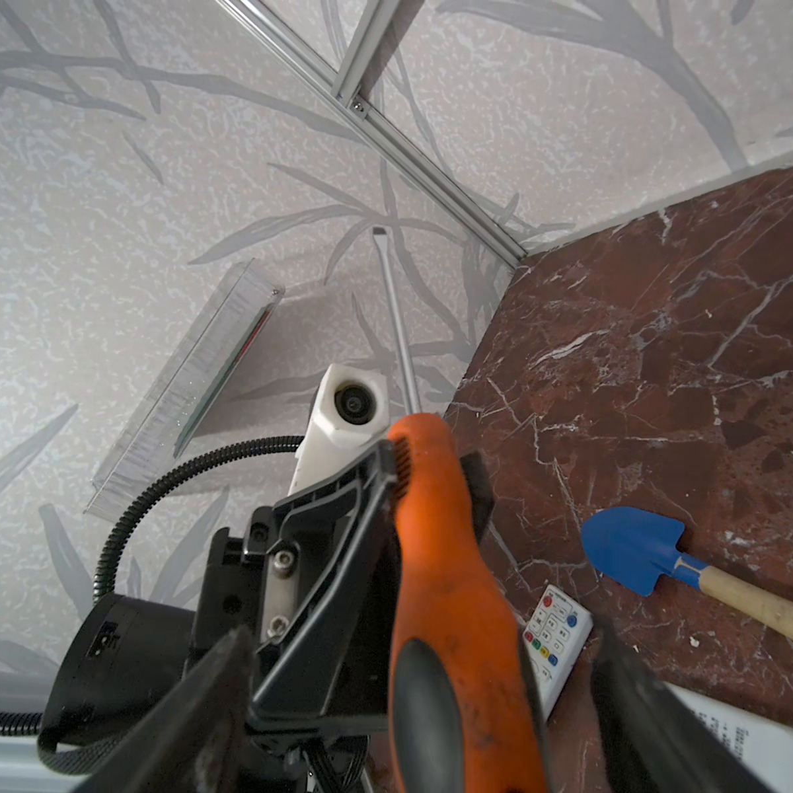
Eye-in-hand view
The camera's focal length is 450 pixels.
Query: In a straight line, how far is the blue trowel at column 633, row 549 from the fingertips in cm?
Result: 32.3 cm
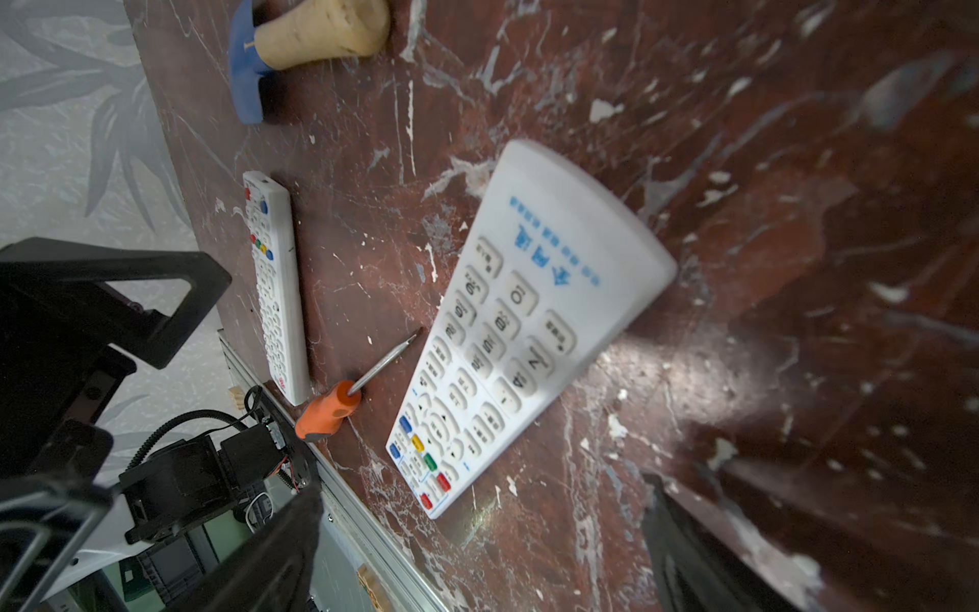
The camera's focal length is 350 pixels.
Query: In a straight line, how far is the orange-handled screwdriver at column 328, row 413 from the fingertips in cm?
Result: 18.7 cm
